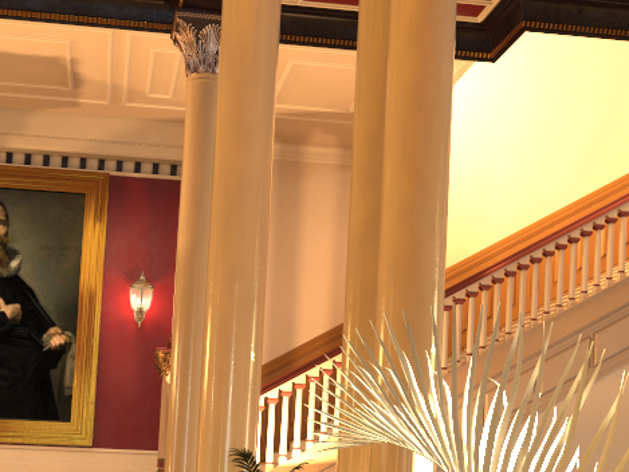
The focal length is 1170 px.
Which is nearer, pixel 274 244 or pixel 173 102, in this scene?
pixel 173 102

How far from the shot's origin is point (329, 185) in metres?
15.6

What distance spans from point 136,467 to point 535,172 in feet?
21.8

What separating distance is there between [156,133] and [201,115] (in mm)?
4675

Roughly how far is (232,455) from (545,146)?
36.7 feet

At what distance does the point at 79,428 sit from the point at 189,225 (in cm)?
519

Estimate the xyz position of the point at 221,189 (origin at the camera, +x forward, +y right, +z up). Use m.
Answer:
(6.80, -0.53, 0.26)

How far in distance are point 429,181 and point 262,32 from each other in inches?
60.8

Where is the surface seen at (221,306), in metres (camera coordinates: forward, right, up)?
(6.64, -0.52, -0.40)

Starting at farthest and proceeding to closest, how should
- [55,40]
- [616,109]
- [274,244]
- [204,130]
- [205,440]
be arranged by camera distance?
[616,109], [274,244], [55,40], [204,130], [205,440]

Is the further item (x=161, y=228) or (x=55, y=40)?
(x=161, y=228)

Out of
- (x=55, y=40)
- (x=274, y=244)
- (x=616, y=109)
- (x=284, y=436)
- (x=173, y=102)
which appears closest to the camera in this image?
(x=284, y=436)

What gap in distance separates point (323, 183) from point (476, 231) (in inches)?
85.4

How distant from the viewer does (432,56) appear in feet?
20.4

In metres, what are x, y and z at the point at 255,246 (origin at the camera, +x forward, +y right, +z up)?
(6.74, -0.33, -0.06)

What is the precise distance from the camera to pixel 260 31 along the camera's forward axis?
6.97 meters

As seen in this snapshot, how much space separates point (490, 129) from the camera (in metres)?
16.2

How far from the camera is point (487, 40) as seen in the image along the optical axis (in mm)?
11173

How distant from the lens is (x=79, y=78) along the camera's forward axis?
1324 cm

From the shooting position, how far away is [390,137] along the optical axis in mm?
6213

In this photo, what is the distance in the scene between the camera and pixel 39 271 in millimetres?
14465

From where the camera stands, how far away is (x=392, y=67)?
6303 millimetres

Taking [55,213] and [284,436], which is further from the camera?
[55,213]
